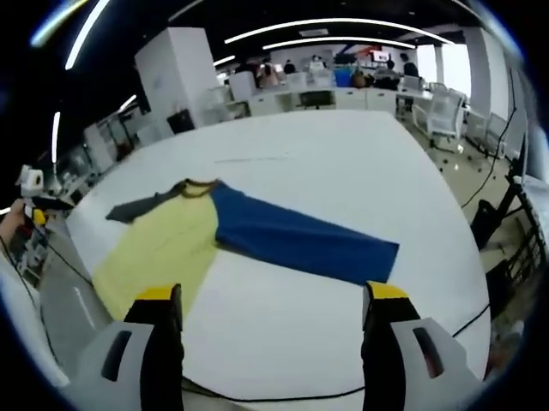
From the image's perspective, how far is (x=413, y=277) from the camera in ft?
0.622

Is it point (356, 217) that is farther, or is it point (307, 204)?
point (307, 204)

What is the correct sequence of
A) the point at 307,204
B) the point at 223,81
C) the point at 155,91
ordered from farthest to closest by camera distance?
the point at 223,81
the point at 155,91
the point at 307,204

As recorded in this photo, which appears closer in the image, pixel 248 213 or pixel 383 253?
pixel 383 253

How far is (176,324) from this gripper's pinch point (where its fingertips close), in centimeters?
8.4

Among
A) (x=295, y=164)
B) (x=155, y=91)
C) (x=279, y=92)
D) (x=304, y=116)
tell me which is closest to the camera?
(x=295, y=164)

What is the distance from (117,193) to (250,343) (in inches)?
39.35

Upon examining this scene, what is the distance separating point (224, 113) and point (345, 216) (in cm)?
352.9

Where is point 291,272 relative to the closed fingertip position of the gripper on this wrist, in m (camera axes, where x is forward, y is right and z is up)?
(0.127, 0.018, -0.043)

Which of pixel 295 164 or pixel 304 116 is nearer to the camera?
pixel 295 164

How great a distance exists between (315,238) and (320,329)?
146 millimetres

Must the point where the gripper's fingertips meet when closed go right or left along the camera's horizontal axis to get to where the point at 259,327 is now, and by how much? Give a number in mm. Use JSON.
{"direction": "left", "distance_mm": 27}

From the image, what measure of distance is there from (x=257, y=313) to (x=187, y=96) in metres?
3.161

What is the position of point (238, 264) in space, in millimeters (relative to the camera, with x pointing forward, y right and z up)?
(286, -55, -96)

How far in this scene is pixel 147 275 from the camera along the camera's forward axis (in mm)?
293

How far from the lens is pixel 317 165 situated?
465 millimetres

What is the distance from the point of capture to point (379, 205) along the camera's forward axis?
313mm

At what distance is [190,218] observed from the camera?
40.4cm

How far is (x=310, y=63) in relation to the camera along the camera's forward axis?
4402 mm

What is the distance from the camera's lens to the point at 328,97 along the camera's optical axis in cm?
270.3

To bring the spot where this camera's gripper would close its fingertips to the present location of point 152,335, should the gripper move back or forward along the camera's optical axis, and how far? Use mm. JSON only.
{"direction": "back", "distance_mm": 78}

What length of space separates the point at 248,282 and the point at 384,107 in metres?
2.418

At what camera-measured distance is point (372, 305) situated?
7.4 cm

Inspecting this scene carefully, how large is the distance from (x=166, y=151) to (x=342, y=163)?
1.081 meters

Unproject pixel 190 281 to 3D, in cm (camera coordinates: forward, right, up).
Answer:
(27.1, -13.8, -12.9)

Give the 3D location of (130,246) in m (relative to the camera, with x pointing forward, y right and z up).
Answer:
(0.373, -0.377, -0.108)

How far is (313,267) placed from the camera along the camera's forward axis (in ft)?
0.826
